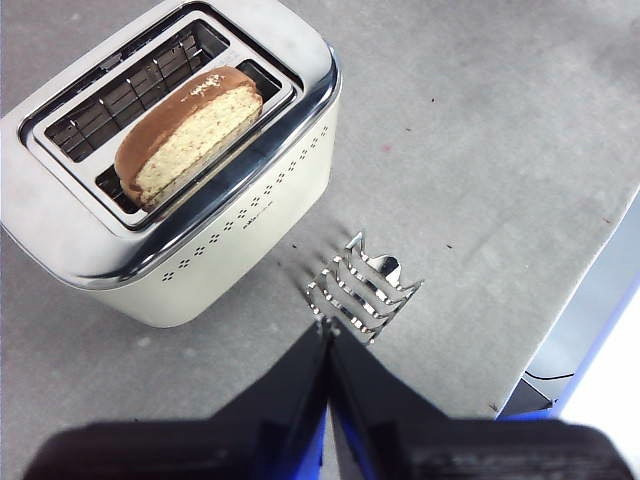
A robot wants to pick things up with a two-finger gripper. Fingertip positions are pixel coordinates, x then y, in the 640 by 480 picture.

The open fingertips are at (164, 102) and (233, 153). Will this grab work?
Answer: Yes

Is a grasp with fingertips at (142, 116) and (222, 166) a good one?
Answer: Yes

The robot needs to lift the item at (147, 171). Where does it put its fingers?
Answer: [[132, 124], [202, 182]]

